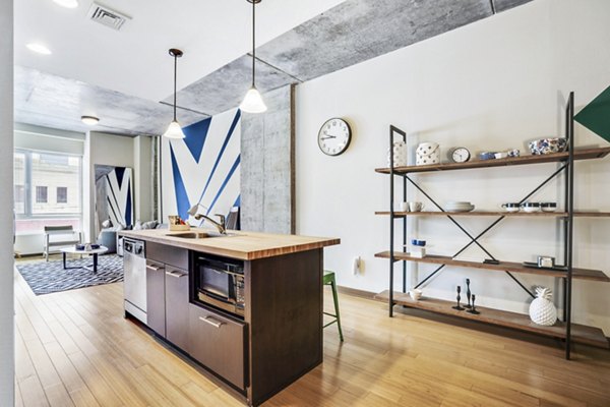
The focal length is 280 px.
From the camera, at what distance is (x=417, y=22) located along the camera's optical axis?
9.07 feet

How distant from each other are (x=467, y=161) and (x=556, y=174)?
0.68 metres

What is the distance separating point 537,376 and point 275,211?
3.33m

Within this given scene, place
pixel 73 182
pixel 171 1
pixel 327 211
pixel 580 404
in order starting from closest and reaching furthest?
pixel 580 404 < pixel 171 1 < pixel 327 211 < pixel 73 182

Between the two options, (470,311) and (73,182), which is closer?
(470,311)

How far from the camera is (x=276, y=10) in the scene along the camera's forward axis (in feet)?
8.20

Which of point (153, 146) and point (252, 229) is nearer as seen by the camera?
point (252, 229)

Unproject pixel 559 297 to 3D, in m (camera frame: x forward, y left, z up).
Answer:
(2.40, -2.17, -0.80)

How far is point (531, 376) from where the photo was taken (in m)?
1.86

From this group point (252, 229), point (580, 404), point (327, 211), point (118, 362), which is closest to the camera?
point (580, 404)

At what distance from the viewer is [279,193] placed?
4277 millimetres

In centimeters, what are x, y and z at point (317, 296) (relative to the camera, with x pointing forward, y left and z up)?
(198, -9, -65)

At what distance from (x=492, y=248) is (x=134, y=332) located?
3.41 meters

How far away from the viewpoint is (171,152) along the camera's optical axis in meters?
6.89

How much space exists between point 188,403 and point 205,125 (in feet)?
17.4

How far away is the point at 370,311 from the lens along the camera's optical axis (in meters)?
3.03

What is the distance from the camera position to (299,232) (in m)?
4.21

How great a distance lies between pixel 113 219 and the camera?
7375mm

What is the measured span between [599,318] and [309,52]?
3.70 m

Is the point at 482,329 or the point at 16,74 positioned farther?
the point at 16,74

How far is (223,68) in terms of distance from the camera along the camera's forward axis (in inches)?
147

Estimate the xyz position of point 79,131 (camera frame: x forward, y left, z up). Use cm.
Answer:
(697, 557, 177)

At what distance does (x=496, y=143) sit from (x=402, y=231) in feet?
4.14
